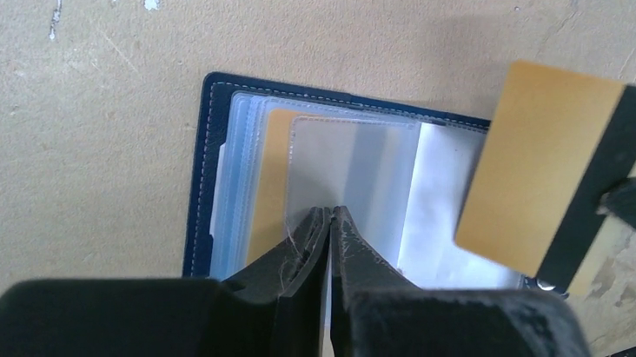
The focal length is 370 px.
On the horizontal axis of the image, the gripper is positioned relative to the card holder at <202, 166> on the right.
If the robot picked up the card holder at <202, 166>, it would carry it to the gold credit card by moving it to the right in the frame.
